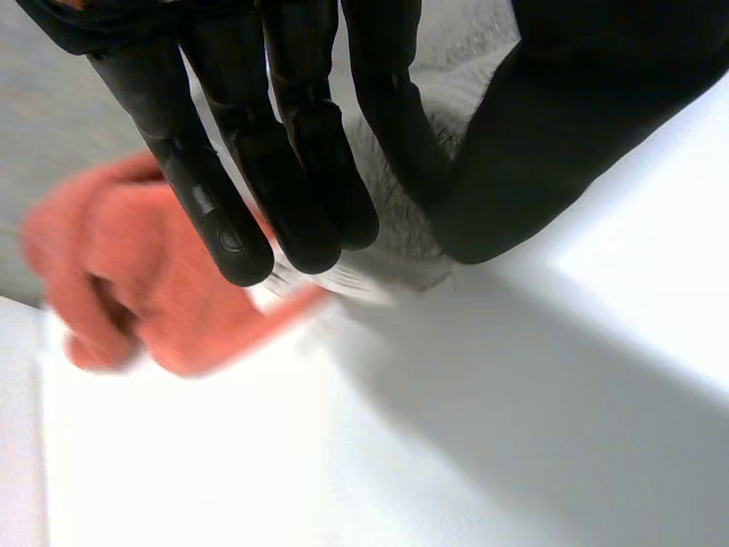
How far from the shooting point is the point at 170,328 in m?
0.302

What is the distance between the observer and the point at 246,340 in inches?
12.09

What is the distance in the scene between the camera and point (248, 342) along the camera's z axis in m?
0.309

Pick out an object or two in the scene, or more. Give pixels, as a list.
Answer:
- towel (399,244)
- cloth (138,286)

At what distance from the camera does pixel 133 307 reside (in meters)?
0.307
